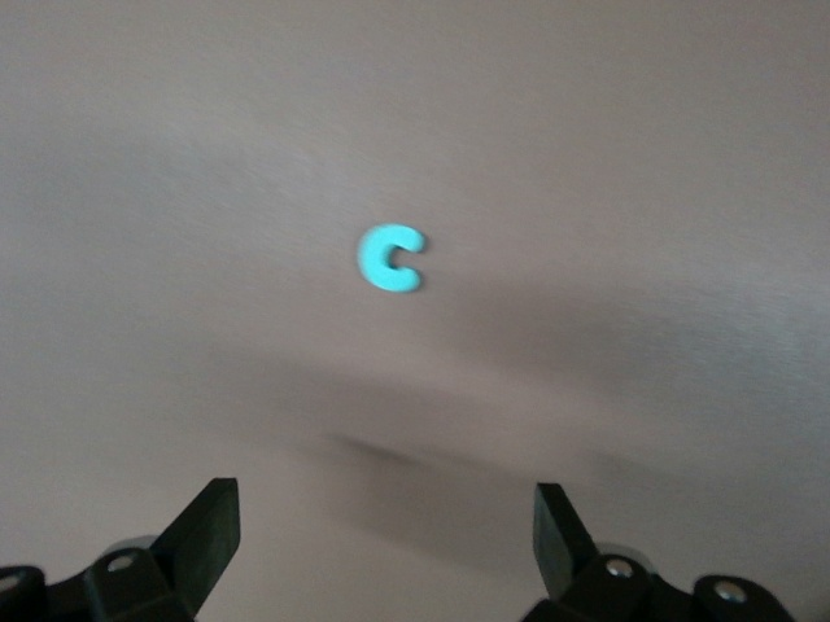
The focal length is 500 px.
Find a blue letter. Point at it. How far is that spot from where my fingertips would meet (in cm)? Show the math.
Where the fingertips would meet: pixel (387, 506), depth ≈ 16.4 cm
Blue letter: pixel (381, 240), depth ≈ 18.5 cm
Forward = object depth − fingertip depth = 18.5 − 16.4 = 2.1 cm
Right of the fingertips ≈ -0.3 cm
Down from the fingertips ≈ -9.0 cm
Total distance = √(forward² + right² + down²) = √(2.1² + (-0.3)² + (-9.0)²) = 9.2 cm
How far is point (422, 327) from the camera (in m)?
0.19
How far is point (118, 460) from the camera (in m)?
0.22
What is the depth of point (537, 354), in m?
0.19
